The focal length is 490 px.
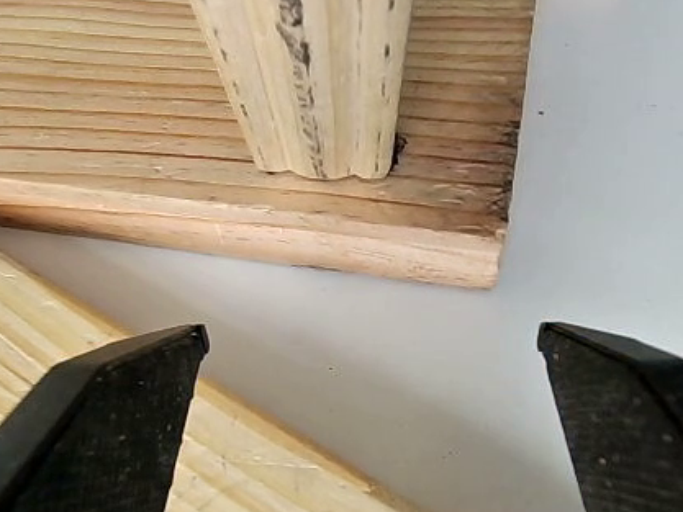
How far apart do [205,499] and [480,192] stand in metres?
0.097

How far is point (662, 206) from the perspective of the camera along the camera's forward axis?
151 mm

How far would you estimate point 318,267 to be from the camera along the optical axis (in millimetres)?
151

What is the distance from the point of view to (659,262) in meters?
0.142

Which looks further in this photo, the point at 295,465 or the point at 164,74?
the point at 164,74

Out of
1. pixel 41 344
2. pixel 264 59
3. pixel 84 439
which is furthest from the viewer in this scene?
pixel 41 344

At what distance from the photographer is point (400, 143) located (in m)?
0.136

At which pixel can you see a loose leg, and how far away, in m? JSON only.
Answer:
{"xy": [226, 486], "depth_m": 0.106}

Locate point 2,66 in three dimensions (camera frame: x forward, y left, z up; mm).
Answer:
(180, 115, 64)

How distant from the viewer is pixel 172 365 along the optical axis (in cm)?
8.5

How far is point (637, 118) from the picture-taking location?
0.169 m

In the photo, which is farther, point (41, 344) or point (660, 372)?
point (41, 344)

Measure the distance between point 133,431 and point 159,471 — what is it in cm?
1.2

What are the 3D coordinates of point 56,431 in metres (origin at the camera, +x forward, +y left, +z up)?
(0.057, 0.033, -0.020)

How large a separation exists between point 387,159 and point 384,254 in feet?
0.082

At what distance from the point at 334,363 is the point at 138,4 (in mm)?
146

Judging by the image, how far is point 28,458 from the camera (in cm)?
5.4

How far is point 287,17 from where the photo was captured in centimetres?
8.4
